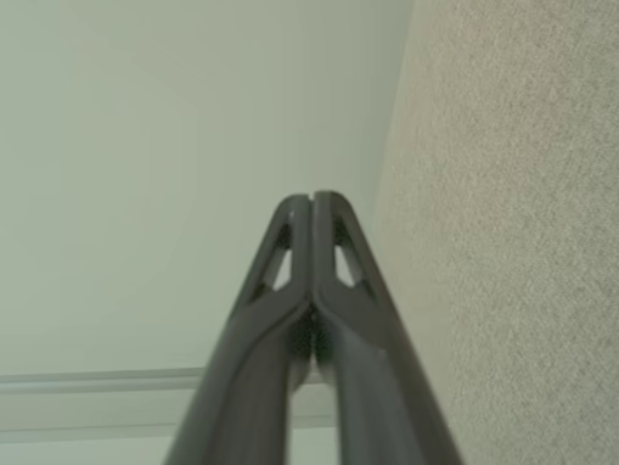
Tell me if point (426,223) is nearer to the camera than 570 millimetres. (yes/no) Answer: yes
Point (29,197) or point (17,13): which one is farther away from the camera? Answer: Of point (29,197) and point (17,13), the more remote from the camera is point (29,197).
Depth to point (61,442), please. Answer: Point (61,442) appears at a camera distance of 1179 millimetres.
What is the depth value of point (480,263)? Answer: The z-distance from the camera to point (480,263) is 313 millimetres.
